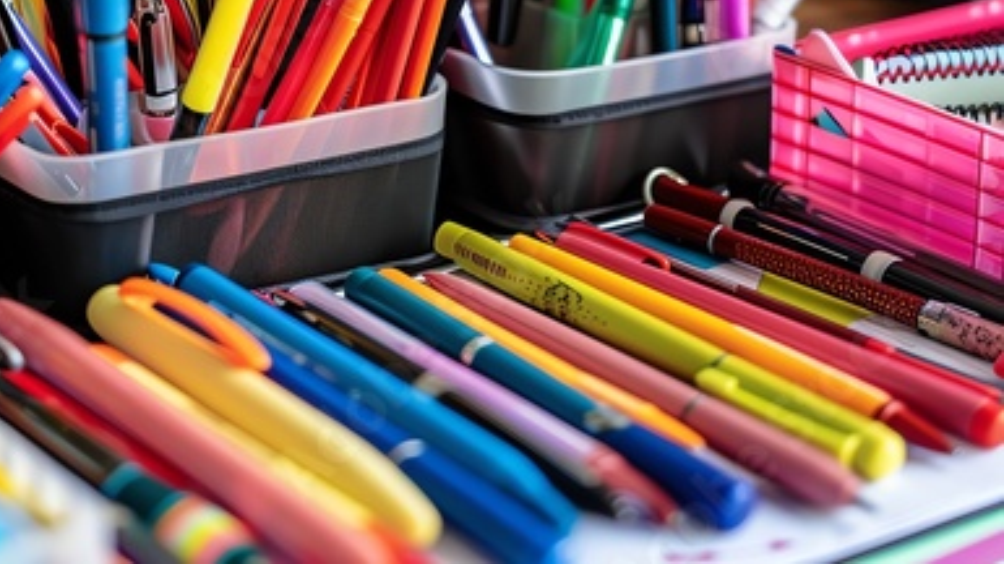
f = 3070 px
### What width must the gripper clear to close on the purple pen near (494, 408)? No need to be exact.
0.01 m

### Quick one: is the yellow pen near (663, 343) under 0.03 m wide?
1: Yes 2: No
1: Yes

